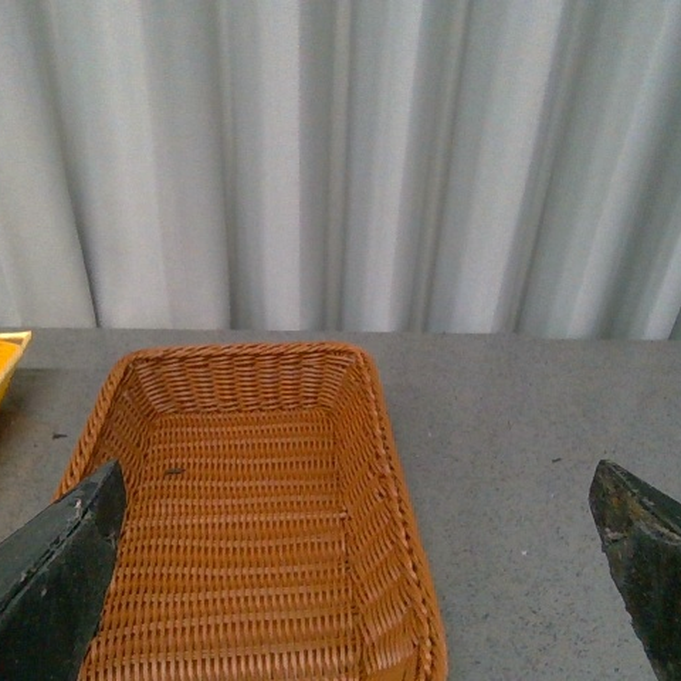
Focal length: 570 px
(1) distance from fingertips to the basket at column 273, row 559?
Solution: Something like 12.7 in.
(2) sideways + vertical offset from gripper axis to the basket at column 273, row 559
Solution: The gripper should go 1.1 in to the left and 10.2 in down.
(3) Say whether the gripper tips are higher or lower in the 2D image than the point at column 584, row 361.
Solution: The gripper tips are lower in the 2D image.
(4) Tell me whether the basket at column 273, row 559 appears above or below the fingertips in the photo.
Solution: The basket at column 273, row 559 appears below the fingertips in the photo.
